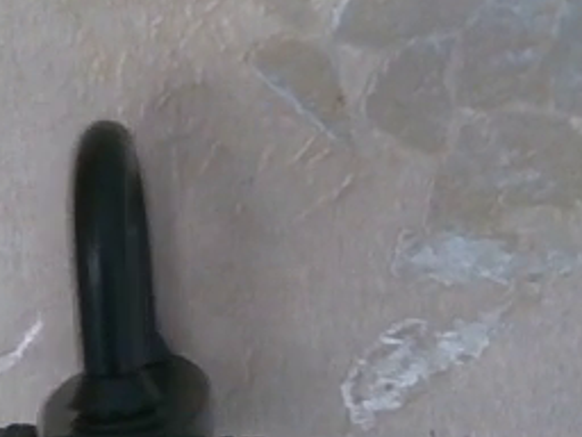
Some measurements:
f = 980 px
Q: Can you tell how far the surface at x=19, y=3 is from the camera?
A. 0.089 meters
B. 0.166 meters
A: B.
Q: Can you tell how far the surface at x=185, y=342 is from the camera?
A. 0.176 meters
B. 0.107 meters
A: A.
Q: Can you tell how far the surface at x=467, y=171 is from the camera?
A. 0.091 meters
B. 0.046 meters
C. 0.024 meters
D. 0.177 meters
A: D.
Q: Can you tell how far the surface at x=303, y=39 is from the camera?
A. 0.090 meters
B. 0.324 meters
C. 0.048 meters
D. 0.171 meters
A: D.
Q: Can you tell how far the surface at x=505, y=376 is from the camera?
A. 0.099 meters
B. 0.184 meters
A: B.
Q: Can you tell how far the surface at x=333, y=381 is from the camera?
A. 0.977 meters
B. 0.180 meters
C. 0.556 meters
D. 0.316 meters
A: B.
